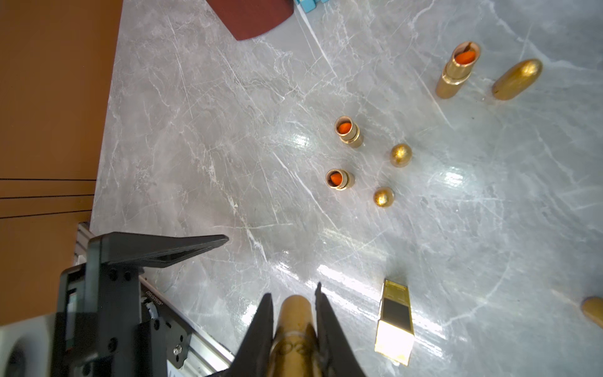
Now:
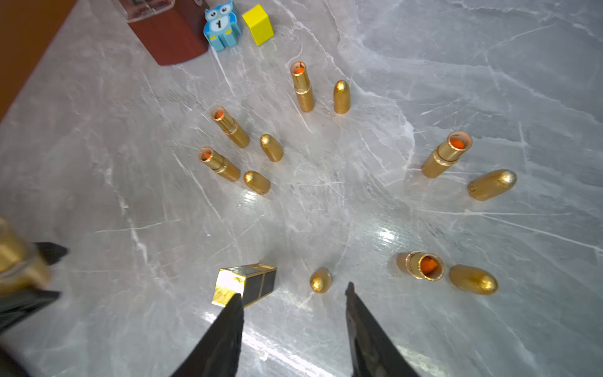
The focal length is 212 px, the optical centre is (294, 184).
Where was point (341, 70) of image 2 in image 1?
[508, 24]
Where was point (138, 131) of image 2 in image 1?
[231, 126]
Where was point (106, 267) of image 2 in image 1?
[231, 259]
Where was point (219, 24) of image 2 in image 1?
out of view
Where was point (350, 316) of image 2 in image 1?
on the gripper
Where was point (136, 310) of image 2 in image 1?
hidden
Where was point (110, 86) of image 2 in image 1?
[190, 71]
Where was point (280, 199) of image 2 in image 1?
[409, 213]
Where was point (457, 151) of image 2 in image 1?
out of view
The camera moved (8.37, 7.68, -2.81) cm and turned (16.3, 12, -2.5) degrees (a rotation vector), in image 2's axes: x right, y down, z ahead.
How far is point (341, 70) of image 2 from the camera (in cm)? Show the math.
Same point in image 1: (508, 24)
Lens distortion: small, but non-square pixels can throw off triangulation
Depth by eye ≈ 27.2 cm
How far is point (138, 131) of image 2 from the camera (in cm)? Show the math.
Same point in image 1: (231, 126)
Lens distortion: small
Corrected for the turn = (231, 126) rotated by (-16.3, -12, 2.5) degrees = (184, 182)
Disparity in y = 182 − 131 = 51 px
Pixels from centre = 182 − 184 = -2 px
Depth = (focal length × move down − pixels from centre × move ahead) ÷ disparity = (212 × 7.68 − (-2) × (-2.81)) ÷ 51 = (1628.16 − 5.62) ÷ 51 = 1622.54 ÷ 51 = 31.8 cm
